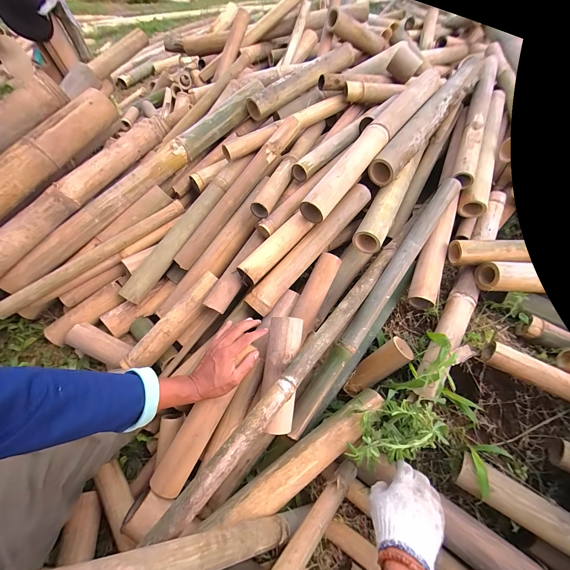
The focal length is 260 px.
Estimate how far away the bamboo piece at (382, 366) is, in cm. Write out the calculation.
Endpoints: (344, 391), (408, 345)
Physical size ≈ 18.2 cm
Size in the image = √((408 - 344)² + (391 - 345)²) = 79 px
Depth = focal length · physical size / size in the image = 260 · 18.2 / 79 = 59.9 cm
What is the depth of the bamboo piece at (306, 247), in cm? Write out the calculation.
Endpoints: (365, 185), (253, 309)
Physical size ≈ 39.8 cm
Size in the image = √((365 - 253)² + (309 - 185)²) = 167 px
Depth = focal length · physical size / size in the image = 260 · 39.8 / 167 = 62.0 cm
